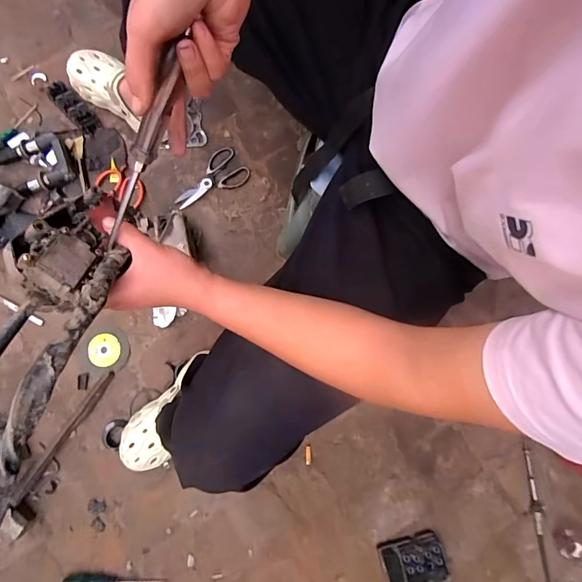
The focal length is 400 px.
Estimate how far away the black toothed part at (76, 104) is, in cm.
90.6
